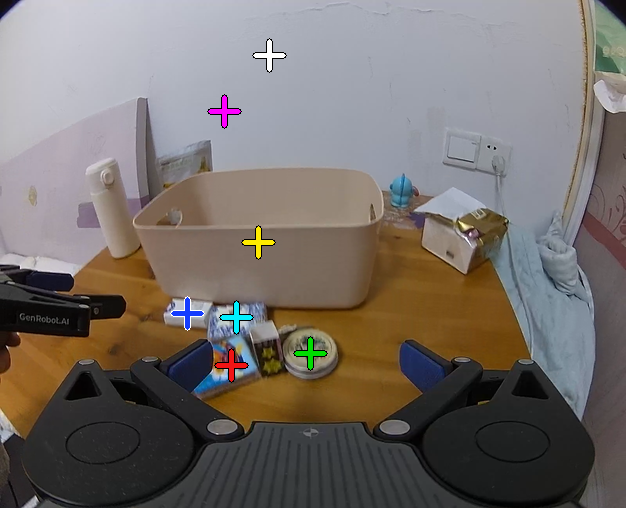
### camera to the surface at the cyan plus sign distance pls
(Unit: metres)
approx. 0.310 m

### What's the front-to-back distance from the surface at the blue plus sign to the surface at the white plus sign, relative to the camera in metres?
approx. 0.203 m

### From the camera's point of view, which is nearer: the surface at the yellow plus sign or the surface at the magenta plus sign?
the surface at the yellow plus sign

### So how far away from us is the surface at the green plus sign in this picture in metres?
approx. 0.270 m

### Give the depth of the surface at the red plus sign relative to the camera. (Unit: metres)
approx. 0.257 m

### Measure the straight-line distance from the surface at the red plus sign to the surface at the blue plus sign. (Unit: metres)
approx. 0.107 m

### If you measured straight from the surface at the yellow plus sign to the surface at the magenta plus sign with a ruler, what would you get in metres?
approx. 0.540 m

